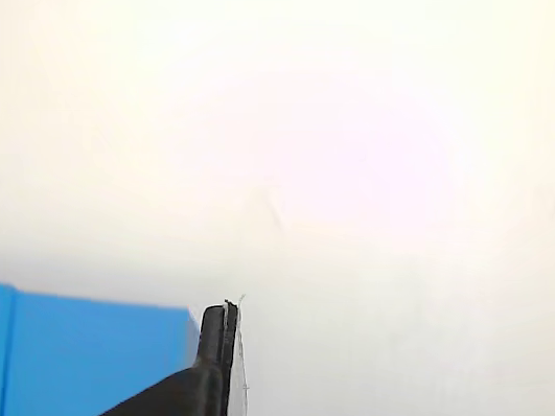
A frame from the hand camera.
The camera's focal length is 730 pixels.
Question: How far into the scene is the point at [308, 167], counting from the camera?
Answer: around 243 millimeters

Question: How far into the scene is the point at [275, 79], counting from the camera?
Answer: around 256 millimeters

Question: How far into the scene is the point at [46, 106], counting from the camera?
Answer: around 259 millimeters

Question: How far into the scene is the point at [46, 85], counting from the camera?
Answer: around 262 millimeters

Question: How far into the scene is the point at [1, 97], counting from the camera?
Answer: around 262 millimeters

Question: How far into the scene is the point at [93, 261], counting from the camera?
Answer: around 235 millimeters

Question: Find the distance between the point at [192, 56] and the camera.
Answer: around 262 millimeters

